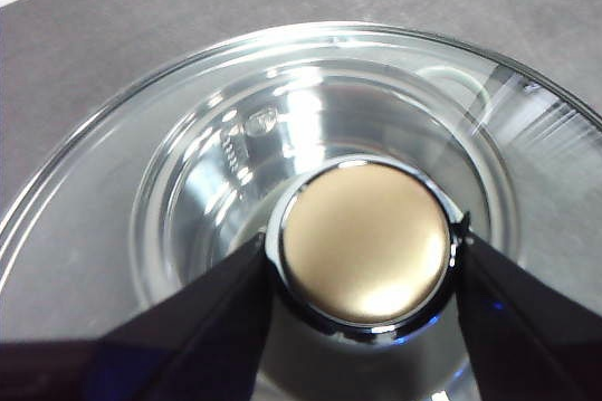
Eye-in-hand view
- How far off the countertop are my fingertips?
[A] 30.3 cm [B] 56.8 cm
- [A]
